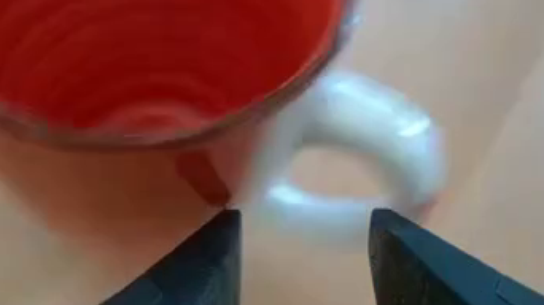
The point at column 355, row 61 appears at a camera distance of 23.0 cm.
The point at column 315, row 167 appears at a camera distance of 19.9 cm.
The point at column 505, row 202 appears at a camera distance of 20.5 cm.
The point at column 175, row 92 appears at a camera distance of 15.6 cm.
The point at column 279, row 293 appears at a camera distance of 17.2 cm.
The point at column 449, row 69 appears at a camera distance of 23.7 cm.
